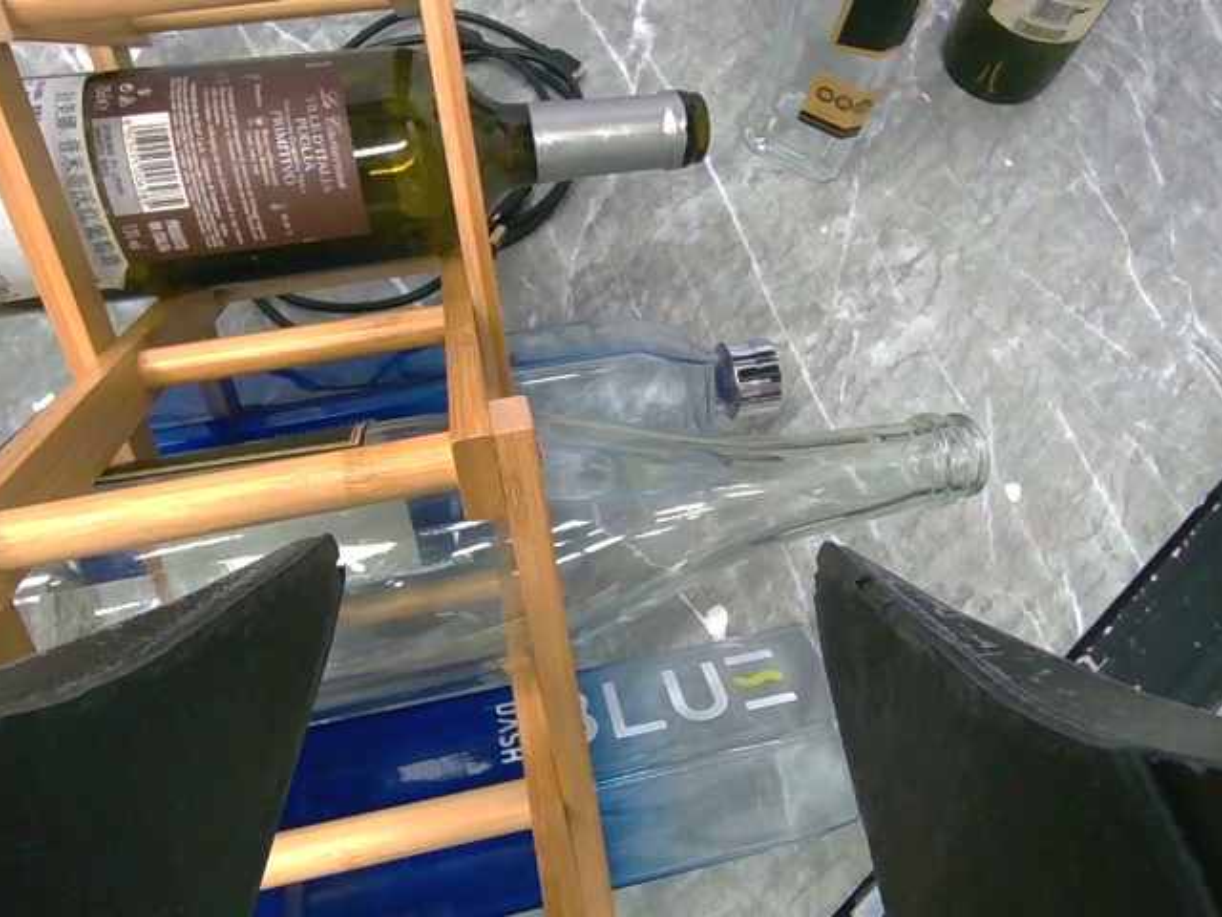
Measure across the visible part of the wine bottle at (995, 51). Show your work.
True size ≈ 7.4 cm
Endpoints: (944, 51), (1074, 51)
Apparent size = 1074 - 944 = 130 px
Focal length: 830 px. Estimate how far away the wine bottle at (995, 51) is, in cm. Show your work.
Distance = focal length × true size / apparent size = 830 × 7.4 / 130 = 47.2 cm
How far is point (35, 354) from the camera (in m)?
0.42
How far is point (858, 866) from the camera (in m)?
0.37
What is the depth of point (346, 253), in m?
0.29
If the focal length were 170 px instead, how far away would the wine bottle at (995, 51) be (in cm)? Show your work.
Distance = focal length × true size / apparent size = 170 × 7.4 / 130 = 9.7 cm
